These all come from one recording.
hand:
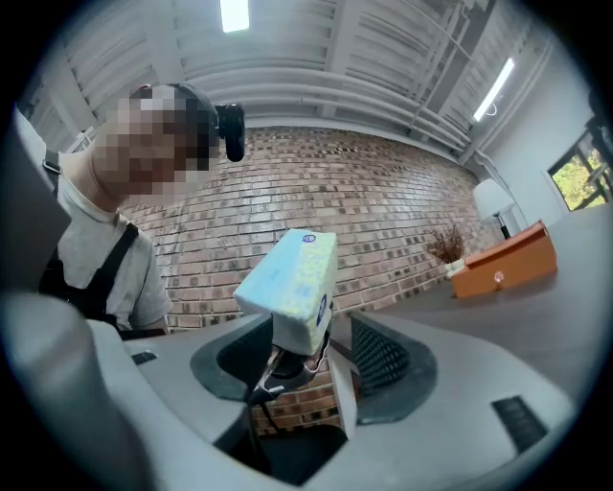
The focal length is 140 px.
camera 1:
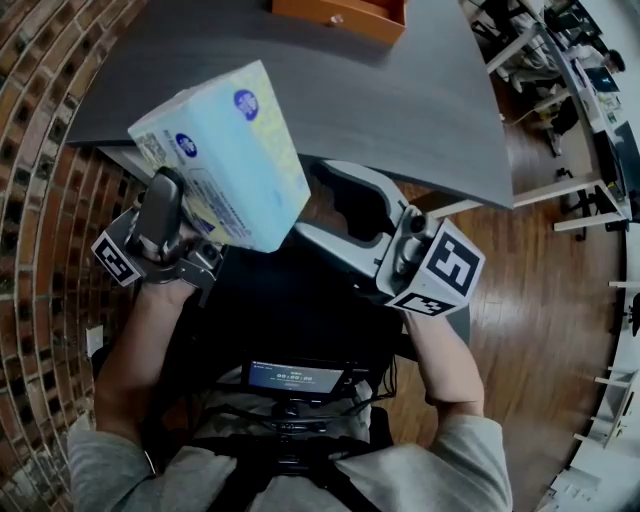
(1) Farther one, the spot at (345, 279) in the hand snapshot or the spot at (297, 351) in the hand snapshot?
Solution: The spot at (345, 279) in the hand snapshot
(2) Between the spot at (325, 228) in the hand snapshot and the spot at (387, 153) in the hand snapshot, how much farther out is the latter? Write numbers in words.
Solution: Forty-seven centimetres
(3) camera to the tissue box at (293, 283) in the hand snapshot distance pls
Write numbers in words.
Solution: Eleven centimetres
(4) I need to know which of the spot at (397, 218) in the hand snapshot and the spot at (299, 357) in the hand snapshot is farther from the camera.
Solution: The spot at (397, 218) in the hand snapshot
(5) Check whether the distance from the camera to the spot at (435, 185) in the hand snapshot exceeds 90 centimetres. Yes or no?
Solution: Yes
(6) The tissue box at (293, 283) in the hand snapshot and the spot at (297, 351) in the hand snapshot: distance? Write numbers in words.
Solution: Eight centimetres
